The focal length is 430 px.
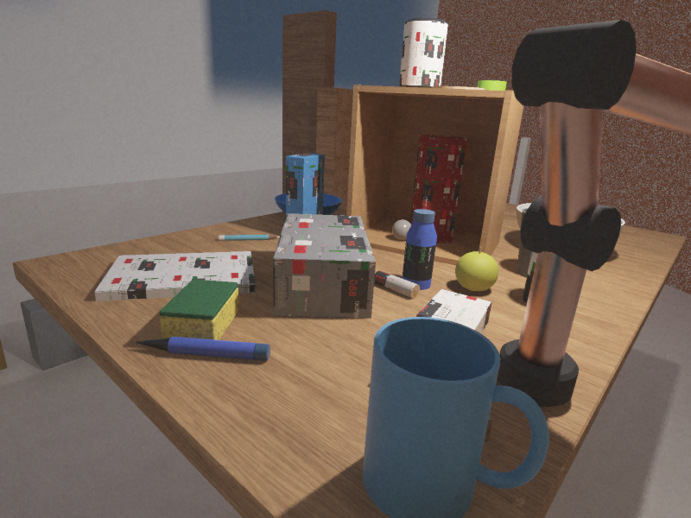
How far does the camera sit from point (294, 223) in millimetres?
667

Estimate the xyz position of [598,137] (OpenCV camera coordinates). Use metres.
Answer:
(0.186, -0.089, 0.318)

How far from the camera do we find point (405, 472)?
0.270 m

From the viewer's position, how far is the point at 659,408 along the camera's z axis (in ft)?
4.891

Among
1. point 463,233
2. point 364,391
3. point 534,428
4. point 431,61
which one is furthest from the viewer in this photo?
point 463,233

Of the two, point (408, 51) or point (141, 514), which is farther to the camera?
point (141, 514)

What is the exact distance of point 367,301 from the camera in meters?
0.543

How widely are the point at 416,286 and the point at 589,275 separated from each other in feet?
1.126

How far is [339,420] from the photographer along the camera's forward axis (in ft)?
1.223

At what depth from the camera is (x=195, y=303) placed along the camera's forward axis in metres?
0.479

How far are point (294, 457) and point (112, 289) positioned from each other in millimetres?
367

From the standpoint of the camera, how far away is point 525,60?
0.307 m

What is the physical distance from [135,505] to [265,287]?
2.607 feet

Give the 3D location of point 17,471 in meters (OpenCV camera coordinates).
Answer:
(-0.846, 0.549, 1.112)

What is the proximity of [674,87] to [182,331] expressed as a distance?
48.8cm

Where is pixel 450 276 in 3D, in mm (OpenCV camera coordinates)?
(171, 29, 703)

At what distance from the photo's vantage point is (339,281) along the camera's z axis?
1.743ft

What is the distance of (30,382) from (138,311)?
126.4 centimetres

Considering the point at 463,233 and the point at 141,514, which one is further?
the point at 141,514

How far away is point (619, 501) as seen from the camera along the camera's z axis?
1.123 m

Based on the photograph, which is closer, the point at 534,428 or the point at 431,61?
the point at 534,428

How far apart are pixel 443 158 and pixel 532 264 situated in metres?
0.273

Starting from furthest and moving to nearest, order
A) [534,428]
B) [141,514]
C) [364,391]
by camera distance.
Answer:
1. [141,514]
2. [364,391]
3. [534,428]
